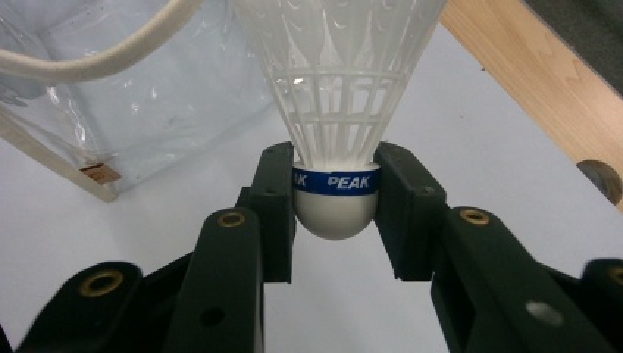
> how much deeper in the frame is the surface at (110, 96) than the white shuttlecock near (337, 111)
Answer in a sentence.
The surface at (110, 96) is 23.7 cm farther back.
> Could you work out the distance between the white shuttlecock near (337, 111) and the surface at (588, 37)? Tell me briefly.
Close to 143.0 cm.
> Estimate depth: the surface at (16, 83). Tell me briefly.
Depth: 32.8 cm.
